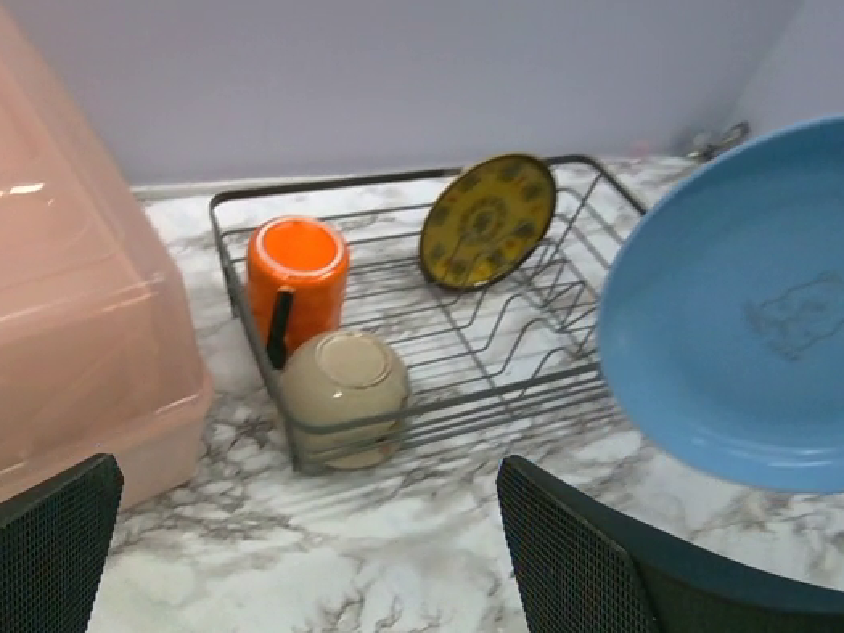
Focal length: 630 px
Could the fingertips reach the light-blue plate at (722, 310) only by traveling more than 20 centimetres in a straight line? Answer: yes
Given that the light-blue plate at (722, 310) won't move, must the bowl at (343, 375) go left or right to reach it? Answer: right
Would the gripper's fingertips pass the bowl at (343, 375) on a forward move of 10 centimetres? Answer: no
